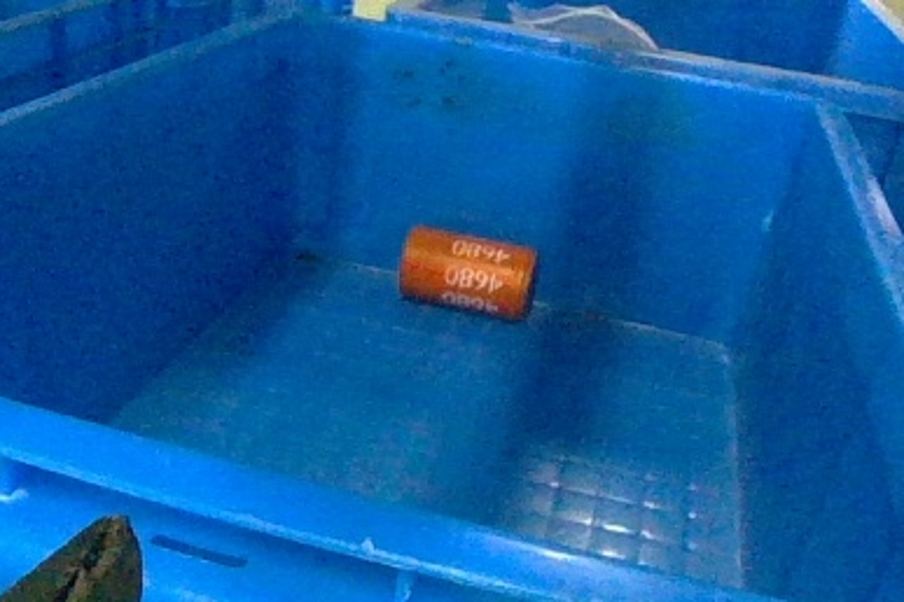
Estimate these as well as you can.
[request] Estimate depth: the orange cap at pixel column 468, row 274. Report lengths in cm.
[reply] Around 56.3 cm.
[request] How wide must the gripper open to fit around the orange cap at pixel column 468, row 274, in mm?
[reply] Just about 44 mm.
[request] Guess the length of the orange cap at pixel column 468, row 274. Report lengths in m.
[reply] Estimated 0.079 m.
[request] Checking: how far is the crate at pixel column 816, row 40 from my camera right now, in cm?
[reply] 91.5 cm, roughly.
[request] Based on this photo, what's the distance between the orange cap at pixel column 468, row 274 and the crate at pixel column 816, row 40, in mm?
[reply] Close to 563 mm.
